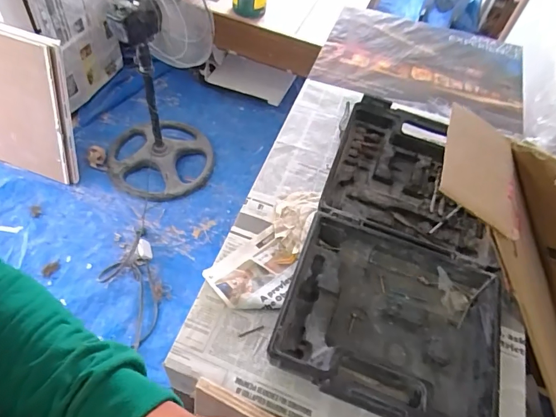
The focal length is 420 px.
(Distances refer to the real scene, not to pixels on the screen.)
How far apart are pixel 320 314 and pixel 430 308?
0.209 meters

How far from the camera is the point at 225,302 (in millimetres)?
732

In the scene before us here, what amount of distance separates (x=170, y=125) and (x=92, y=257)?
31.48 inches

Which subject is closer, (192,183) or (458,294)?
(458,294)

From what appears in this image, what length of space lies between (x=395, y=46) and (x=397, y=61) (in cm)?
6.9

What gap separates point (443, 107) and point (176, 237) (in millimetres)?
1115

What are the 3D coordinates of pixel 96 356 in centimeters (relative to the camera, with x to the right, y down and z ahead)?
(-13.7, 11.1, 30.4)

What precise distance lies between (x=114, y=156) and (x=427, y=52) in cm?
132.6

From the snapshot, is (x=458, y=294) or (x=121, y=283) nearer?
(x=458, y=294)

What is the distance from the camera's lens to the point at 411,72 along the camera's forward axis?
1234 mm

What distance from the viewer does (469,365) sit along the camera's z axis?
0.702 meters

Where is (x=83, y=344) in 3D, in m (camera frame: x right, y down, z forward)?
(-0.150, 0.105, 0.312)

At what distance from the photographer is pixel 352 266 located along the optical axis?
2.550 feet

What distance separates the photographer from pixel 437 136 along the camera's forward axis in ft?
3.027

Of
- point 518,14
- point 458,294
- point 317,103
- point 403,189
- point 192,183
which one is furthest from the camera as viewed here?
point 518,14

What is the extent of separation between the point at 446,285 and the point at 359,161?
0.312 metres

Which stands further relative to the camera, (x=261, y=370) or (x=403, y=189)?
(x=403, y=189)

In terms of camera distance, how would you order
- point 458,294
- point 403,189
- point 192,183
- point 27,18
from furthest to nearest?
1. point 192,183
2. point 27,18
3. point 403,189
4. point 458,294

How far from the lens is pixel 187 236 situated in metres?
1.747

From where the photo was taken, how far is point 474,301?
0.768 meters

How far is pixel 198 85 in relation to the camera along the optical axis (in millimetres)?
2232

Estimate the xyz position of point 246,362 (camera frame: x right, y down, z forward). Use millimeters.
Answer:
(-53, 255, 691)

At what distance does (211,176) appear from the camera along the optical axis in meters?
1.939
